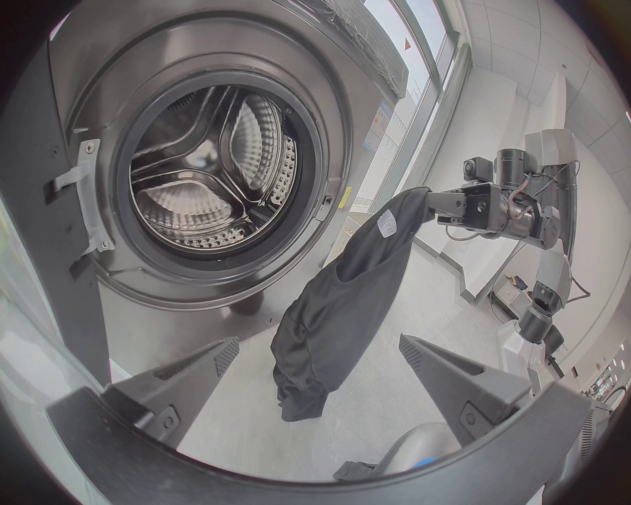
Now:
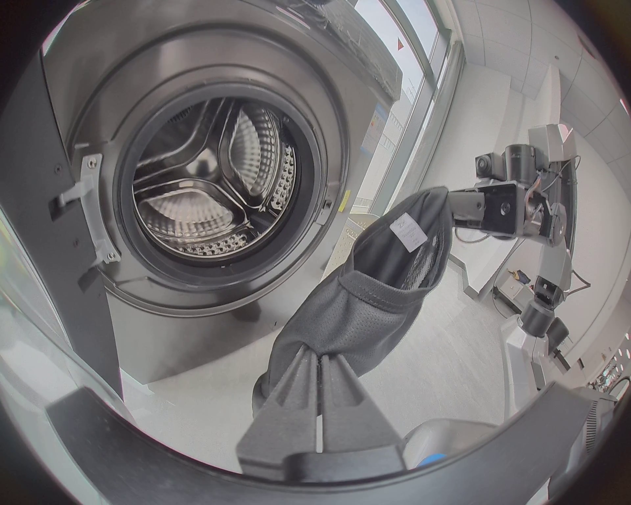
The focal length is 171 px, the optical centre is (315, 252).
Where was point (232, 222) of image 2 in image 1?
[230, 216]
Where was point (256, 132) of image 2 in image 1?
[258, 124]
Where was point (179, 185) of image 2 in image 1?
[178, 176]
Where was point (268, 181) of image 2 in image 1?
[268, 176]
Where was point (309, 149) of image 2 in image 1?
[311, 143]
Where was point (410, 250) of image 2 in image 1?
moved
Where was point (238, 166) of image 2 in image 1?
[238, 159]
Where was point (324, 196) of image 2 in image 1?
[324, 191]
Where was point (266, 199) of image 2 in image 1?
[265, 193]
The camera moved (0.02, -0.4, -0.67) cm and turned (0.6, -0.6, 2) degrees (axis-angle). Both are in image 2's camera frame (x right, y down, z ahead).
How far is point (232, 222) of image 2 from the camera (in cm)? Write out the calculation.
In image 1: (230, 216)
Lens distortion: too large to triangulate
Estimated depth ≈ 54.8 cm
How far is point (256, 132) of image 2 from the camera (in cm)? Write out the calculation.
In image 1: (258, 124)
Lens distortion: too large to triangulate
Estimated depth ≈ 42.6 cm
